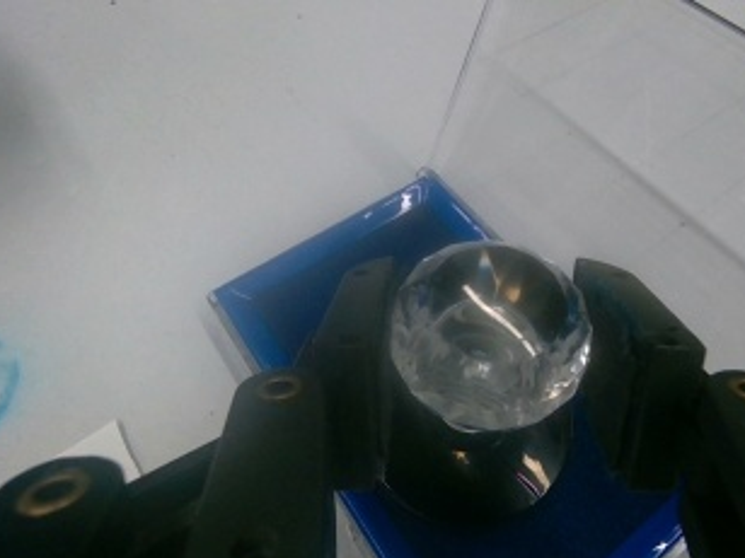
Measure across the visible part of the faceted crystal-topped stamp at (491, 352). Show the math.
Real size ≈ 3.3 cm
Endpoints: (491, 245), (491, 431)
Size in the image = 431 − 245 = 186 px
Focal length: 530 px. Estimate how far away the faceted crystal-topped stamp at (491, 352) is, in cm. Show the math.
Depth = focal length × real size / size in the image = 530 × 3.3 / 186 = 9.4 cm
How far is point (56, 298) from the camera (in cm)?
17.7
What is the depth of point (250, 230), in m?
0.19
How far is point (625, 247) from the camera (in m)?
0.19
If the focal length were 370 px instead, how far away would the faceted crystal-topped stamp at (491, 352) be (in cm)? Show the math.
Depth = focal length × real size / size in the image = 370 × 3.3 / 186 = 6.6 cm
